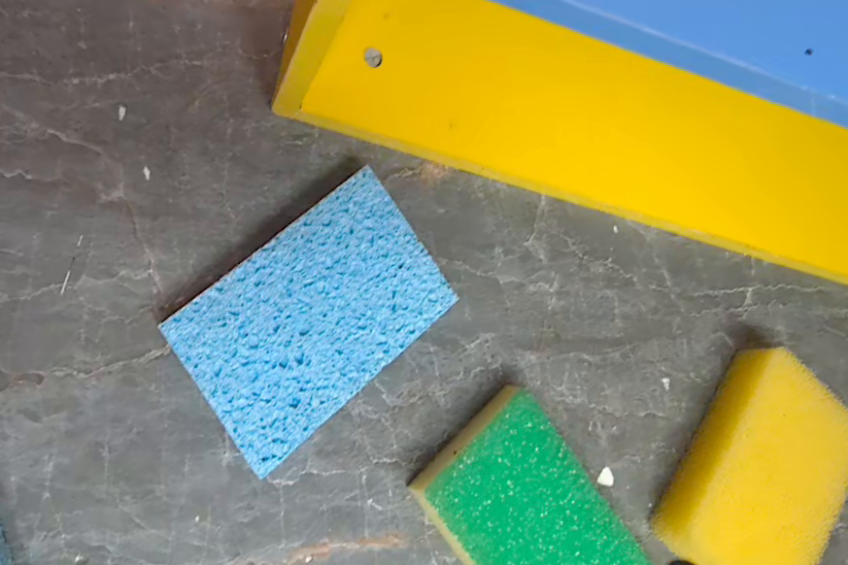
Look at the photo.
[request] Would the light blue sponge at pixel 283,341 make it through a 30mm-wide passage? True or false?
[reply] false
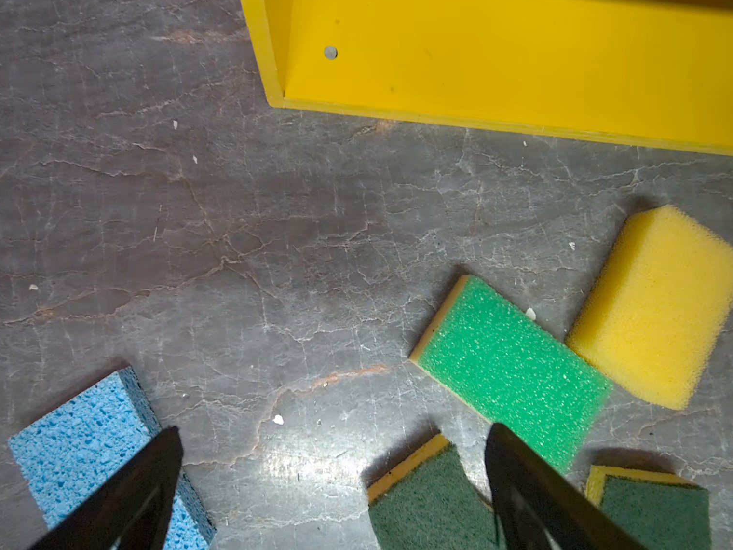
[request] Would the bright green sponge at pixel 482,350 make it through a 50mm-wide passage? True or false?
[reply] false
